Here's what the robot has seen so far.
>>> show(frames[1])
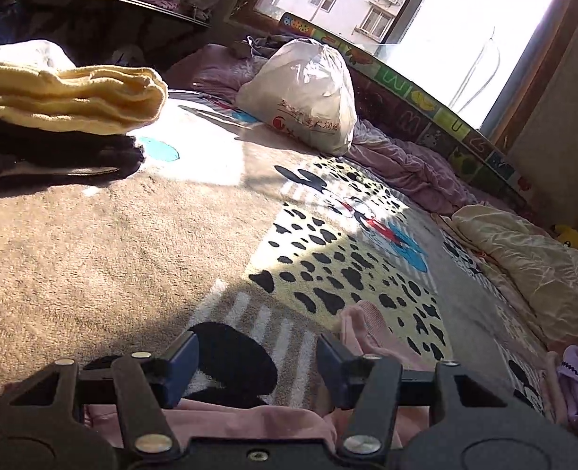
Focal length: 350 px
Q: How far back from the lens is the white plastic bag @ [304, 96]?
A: approx. 103.2 cm
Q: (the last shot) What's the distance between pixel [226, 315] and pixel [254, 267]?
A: approx. 9.1 cm
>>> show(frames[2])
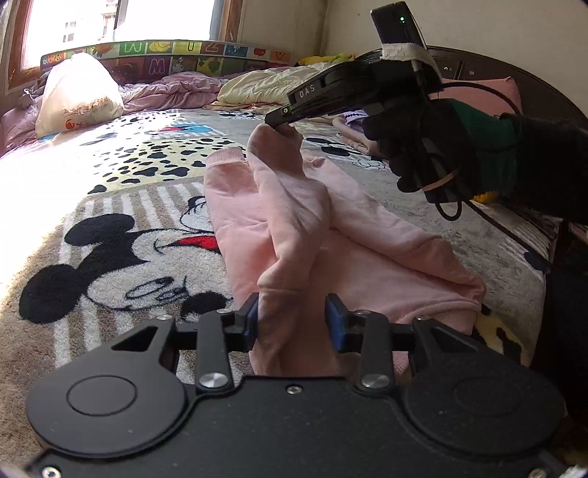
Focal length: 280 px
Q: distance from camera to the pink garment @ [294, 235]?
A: approx. 16.1 cm
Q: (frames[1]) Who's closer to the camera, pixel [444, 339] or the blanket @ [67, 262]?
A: the blanket @ [67, 262]
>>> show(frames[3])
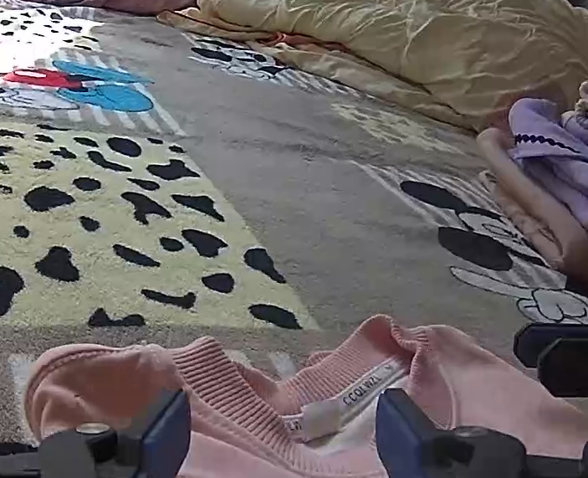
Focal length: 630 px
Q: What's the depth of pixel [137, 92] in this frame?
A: approx. 62.6 cm
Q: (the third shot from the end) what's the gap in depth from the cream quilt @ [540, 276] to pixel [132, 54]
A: approx. 57.7 cm
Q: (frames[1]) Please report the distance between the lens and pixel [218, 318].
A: approx. 28.3 cm
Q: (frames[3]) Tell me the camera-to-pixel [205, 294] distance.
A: approx. 32.0 cm
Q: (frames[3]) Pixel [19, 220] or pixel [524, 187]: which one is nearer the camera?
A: pixel [19, 220]
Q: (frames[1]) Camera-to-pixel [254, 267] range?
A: approx. 37.6 cm
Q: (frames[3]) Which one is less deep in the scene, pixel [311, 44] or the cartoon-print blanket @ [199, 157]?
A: the cartoon-print blanket @ [199, 157]
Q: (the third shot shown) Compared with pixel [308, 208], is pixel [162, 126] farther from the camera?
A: yep
